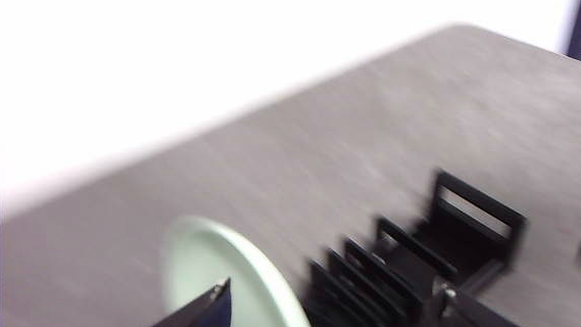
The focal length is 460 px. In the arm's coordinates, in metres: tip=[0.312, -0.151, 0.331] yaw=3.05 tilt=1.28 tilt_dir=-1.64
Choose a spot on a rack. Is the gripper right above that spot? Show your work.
Rack: at (428, 251)
Where the gripper would land: below the picture
Offset right in the picture: about 0.082 m
Offset up in the picture: about 0.255 m
Picture right, in the arm's axes = (cos(yaw), sin(yaw)) = (cos(3.05), sin(3.05)) = (-0.996, 0.091)
Picture up, in the arm's axes = (-sin(yaw), cos(yaw)) = (-0.091, -0.996)
Move = offset right * picture right + offset up * picture up = 0.082 * (-0.996, 0.091) + 0.255 * (-0.091, -0.996) = (-0.105, -0.247) m
Goal = tip + move = (0.312, -0.151) + (-0.105, -0.247) = (0.207, -0.398) m
Distance to move = sqrt((-0.105)^2 + (-0.247)^2) = 0.268 m
Lined up (within 0.02 m)? 0.268 >= 0.02, so no
